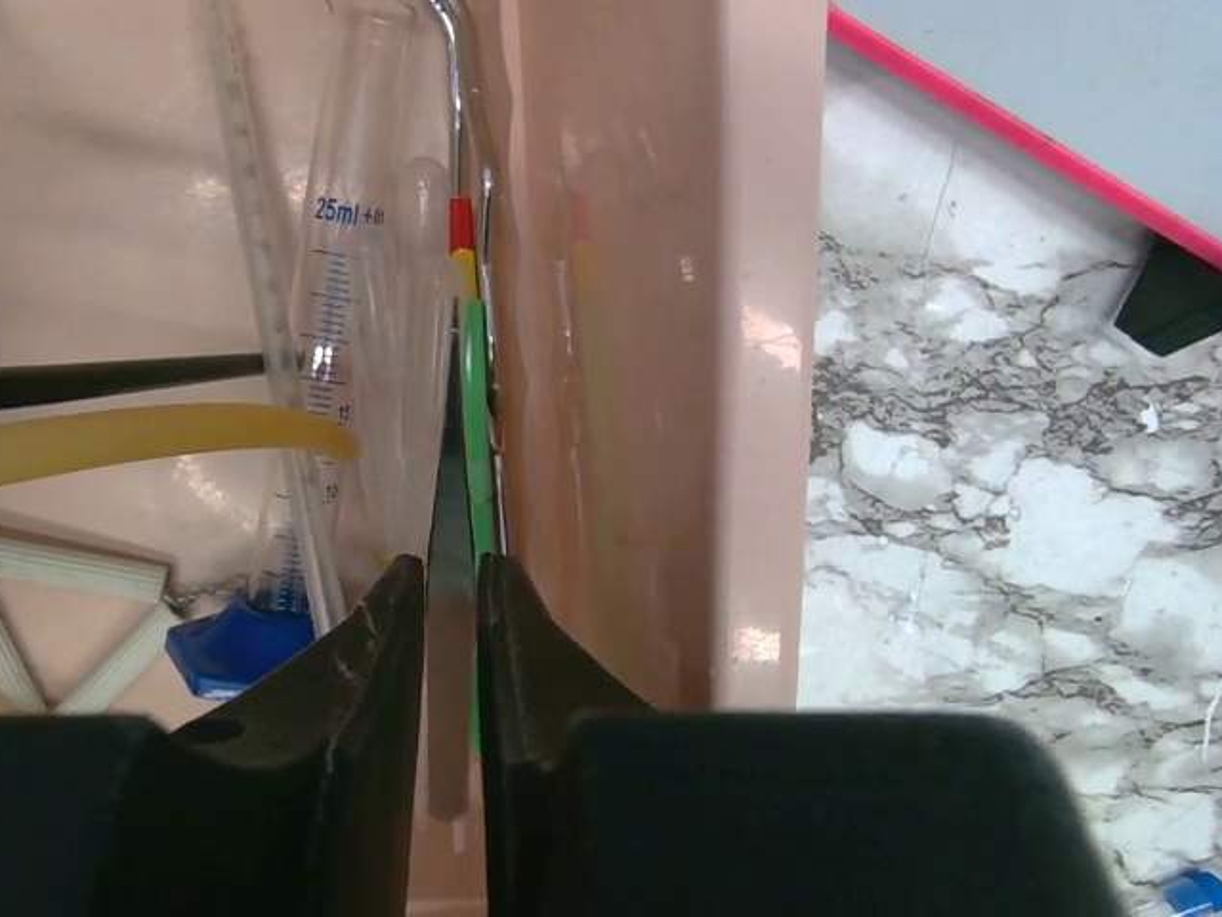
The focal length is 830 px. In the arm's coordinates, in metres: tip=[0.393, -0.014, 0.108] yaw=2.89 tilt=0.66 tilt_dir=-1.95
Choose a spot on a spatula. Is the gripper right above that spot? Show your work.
Spatula: pixel (453, 516)
Going straight down, the gripper lands at: (443, 496)
Offset right in the image ~ 0.002 m
Offset up in the image ~ -0.006 m
Image right, in the arm's axes = (cos(yaw), sin(yaw)) = (cos(2.89), sin(2.89)) = (-0.969, 0.249)
Image up, in the arm's axes = (-sin(yaw), cos(yaw)) = (-0.249, -0.969)
Move = offset right * image right + offset up * image up = 0.002 * (-0.969, 0.249) + (-0.006) * (-0.249, -0.969) = (0.000, 0.006) m
Goal = tip + move = (0.393, -0.014) + (0.000, 0.006) = (0.393, -0.008) m
Distance to move = sqrt(0.000**2 + 0.006**2) = 0.006 m
Lined up (within 0.02 m)? 0.006 < 0.02, so yes
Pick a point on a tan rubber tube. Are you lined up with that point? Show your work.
Tan rubber tube: pixel (8, 459)
Going straight down, the gripper lands at: (443, 496)
Offset right in the image ~ -0.057 m
Offset up in the image ~ 0.030 m
Image right, in the arm's axes = (cos(yaw), sin(yaw)) = (cos(2.89), sin(2.89)) = (-0.969, 0.249)
Image up, in the arm's axes = (-sin(yaw), cos(yaw)) = (-0.249, -0.969)
Move = offset right * image right + offset up * image up = -0.057 * (-0.969, 0.249) + 0.030 * (-0.249, -0.969) = (0.048, -0.043) m
Goal = tip + move = (0.393, -0.014) + (0.048, -0.043) = (0.441, -0.057) m
Distance to move = sqrt(0.048**2 + (-0.043)**2) = 0.064 m
Lined up (within 0.02 m)? 0.064 >= 0.02, so no
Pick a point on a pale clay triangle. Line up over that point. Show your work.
Pale clay triangle: pixel (42, 602)
Going straight down, the gripper lands at: (443, 496)
Offset right in the image ~ -0.112 m
Offset up in the image ~ -0.037 m
Image right, in the arm's axes = (cos(yaw), sin(yaw)) = (cos(2.89), sin(2.89)) = (-0.969, 0.249)
Image up, in the arm's axes = (-sin(yaw), cos(yaw)) = (-0.249, -0.969)
Move = offset right * image right + offset up * image up = -0.112 * (-0.969, 0.249) + (-0.037) * (-0.249, -0.969) = (0.118, 0.008) m
Goal = tip + move = (0.393, -0.014) + (0.118, 0.008) = (0.511, -0.006) m
Distance to move = sqrt(0.118**2 + 0.008**2) = 0.118 m
Already lined up (within 0.02 m)? 0.118 >= 0.02, so no
